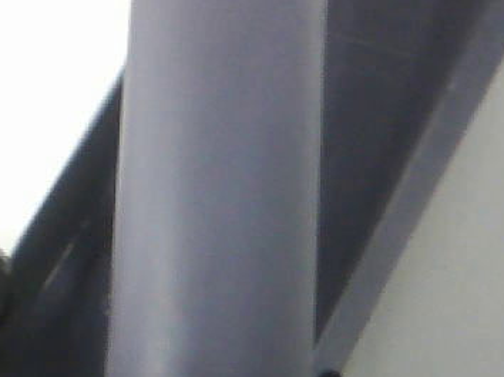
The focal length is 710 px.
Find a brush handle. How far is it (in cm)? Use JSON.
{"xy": [214, 308], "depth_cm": 9.0}
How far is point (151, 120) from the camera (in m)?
0.09
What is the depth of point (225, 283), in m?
0.09
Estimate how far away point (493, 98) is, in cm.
17.1
